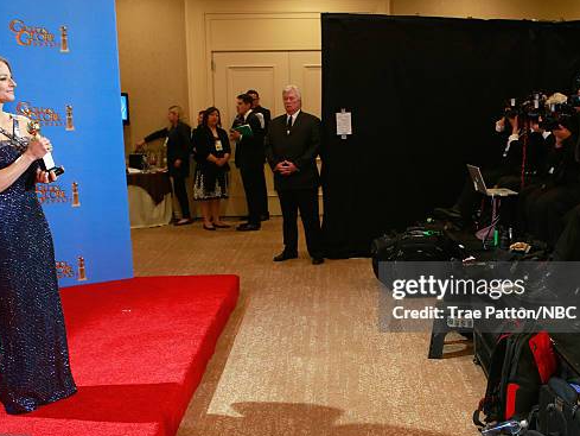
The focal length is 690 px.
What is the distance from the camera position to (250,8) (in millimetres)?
8319

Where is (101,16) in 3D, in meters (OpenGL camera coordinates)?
(-1.30, 1.39, -4.81)

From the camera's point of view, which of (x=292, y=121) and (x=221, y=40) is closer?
(x=292, y=121)

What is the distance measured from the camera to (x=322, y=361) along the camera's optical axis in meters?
3.63

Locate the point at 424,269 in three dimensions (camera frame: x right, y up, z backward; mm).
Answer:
(914, -348, -4696)

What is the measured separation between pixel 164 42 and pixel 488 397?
6.73 m

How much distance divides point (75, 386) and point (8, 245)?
2.29 feet

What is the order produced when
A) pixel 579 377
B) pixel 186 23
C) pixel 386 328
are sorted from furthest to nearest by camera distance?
1. pixel 186 23
2. pixel 386 328
3. pixel 579 377

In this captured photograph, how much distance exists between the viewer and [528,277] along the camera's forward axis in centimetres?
369

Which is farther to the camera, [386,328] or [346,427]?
[386,328]

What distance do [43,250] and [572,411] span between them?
2.04m

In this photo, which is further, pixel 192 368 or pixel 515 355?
pixel 192 368

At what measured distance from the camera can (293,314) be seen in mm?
4464

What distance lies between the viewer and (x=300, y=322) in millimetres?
4291

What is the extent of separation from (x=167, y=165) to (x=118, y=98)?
341cm

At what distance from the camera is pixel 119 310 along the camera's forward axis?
4.27 m

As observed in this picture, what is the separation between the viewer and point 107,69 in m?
4.88

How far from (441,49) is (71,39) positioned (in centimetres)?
309

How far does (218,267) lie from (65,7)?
2.34m

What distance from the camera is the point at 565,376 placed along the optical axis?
106 inches

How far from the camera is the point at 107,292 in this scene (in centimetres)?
471

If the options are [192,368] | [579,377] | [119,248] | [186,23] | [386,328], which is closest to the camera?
[579,377]

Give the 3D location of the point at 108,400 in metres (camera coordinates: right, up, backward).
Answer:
(-0.75, -0.76, -2.90)
